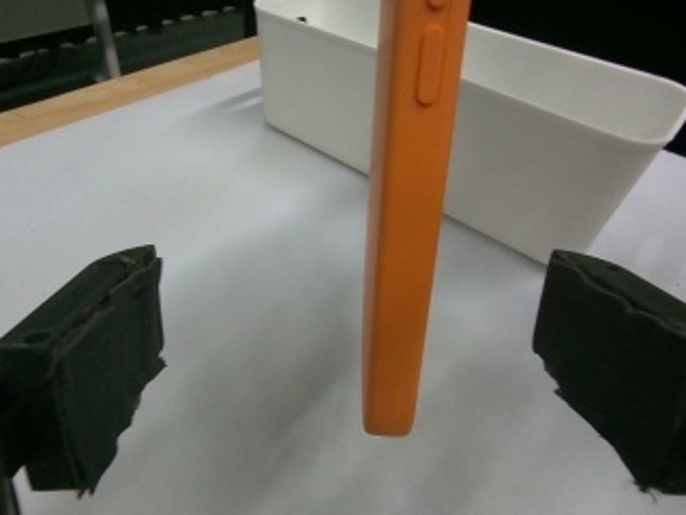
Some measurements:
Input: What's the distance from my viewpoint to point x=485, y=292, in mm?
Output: The z-distance from the camera to point x=485, y=292 is 280 mm.
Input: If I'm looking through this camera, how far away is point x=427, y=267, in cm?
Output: Measured from the camera, point x=427, y=267 is 8.7 cm away.
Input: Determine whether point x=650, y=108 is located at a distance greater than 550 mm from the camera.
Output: no
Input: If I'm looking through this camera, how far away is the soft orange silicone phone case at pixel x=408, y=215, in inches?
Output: In this image, the depth of the soft orange silicone phone case at pixel x=408, y=215 is roughly 3.3 in.
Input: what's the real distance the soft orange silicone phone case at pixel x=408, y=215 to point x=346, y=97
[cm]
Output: Point x=346, y=97 lies at a distance from the soft orange silicone phone case at pixel x=408, y=215 of about 25.7 cm.
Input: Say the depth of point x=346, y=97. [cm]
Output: Looking through the camera, point x=346, y=97 is about 31.9 cm away.
